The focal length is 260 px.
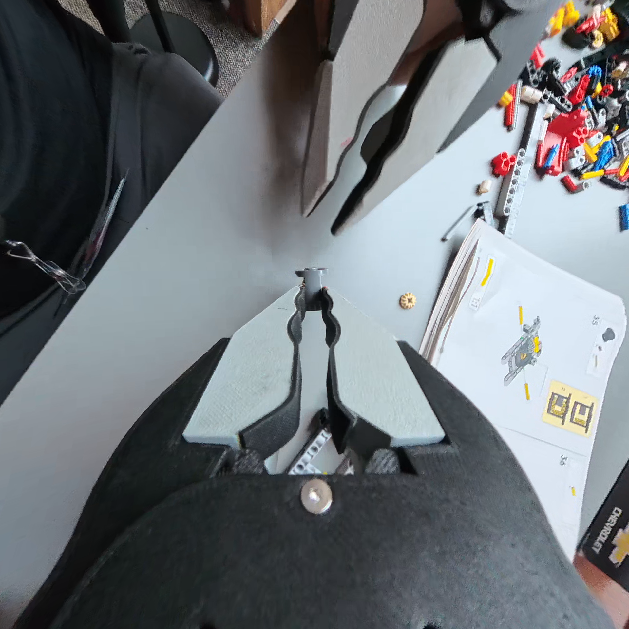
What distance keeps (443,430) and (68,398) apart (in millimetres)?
209

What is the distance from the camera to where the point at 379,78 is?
0.112m

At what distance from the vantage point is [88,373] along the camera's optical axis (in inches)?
6.47

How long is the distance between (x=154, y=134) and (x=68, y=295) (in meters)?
0.181

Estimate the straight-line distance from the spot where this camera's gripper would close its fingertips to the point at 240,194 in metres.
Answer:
0.089

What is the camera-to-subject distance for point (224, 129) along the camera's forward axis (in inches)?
6.94

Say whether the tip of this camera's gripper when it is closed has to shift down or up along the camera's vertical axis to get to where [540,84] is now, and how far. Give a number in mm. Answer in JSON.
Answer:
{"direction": "up", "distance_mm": 178}

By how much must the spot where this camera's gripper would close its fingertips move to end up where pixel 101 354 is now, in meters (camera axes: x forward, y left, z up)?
(0.013, 0.134, -0.039)

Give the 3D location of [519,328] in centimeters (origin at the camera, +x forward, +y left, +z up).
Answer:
(22.7, -17.6, -1.2)

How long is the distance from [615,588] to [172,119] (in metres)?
0.657

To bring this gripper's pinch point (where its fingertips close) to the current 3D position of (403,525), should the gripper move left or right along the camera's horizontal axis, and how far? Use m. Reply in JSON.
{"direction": "right", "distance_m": 0.016}

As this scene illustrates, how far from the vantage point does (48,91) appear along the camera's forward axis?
198mm

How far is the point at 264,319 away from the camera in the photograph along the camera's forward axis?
10.6 cm

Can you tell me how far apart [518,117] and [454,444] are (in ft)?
0.951

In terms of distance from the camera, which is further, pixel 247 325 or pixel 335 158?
pixel 335 158

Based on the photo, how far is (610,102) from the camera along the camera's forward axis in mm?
228

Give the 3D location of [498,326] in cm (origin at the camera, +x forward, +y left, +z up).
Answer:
(22.0, -15.3, -1.0)

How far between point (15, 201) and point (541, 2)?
31.4 centimetres

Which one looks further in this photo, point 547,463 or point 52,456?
point 547,463

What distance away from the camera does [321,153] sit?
125 mm

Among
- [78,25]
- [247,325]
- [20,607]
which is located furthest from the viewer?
[78,25]

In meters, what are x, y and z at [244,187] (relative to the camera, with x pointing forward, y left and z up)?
(0.180, 0.048, 0.087)

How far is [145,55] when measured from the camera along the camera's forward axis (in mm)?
275

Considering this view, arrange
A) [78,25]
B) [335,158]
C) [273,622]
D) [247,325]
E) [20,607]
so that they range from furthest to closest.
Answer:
[78,25], [20,607], [335,158], [247,325], [273,622]

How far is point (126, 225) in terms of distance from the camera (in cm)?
26.9

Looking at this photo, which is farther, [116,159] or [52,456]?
[116,159]

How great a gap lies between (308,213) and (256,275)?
6.1cm
